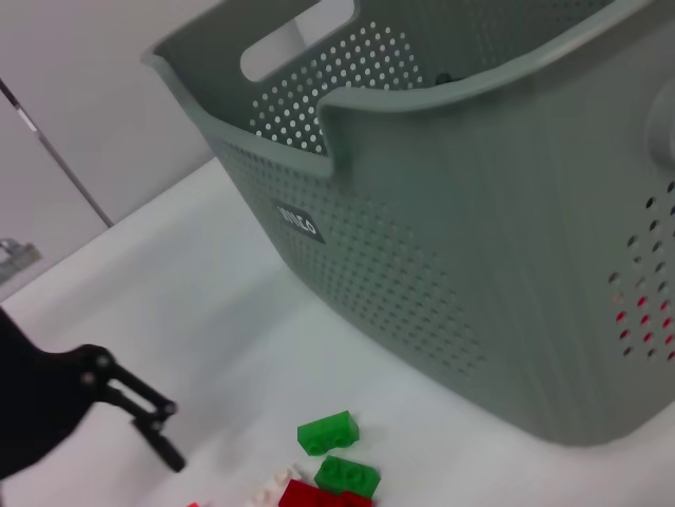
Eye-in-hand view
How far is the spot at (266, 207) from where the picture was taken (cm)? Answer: ~41.2 centimetres
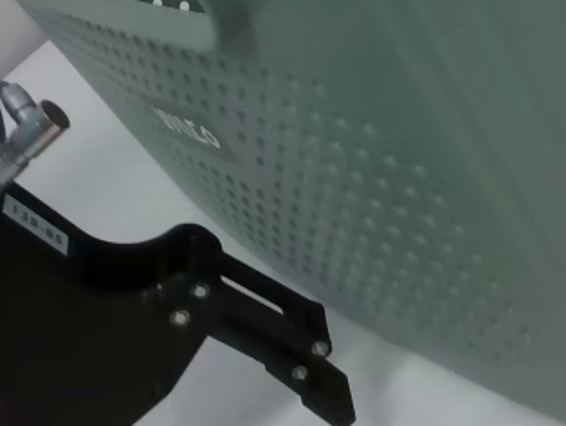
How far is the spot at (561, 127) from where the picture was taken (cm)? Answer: ~20.5 centimetres
